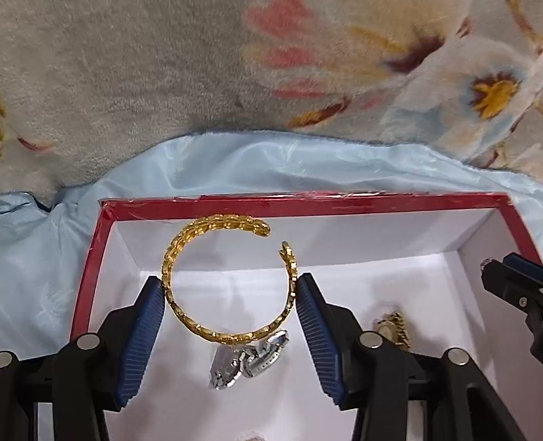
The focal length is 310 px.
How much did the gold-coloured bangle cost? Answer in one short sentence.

I can't tell its price from the photo.

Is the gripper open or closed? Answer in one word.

Open

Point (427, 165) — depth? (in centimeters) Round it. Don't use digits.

Thirty centimetres.

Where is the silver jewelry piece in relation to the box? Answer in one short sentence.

The silver jewelry piece is in the box.

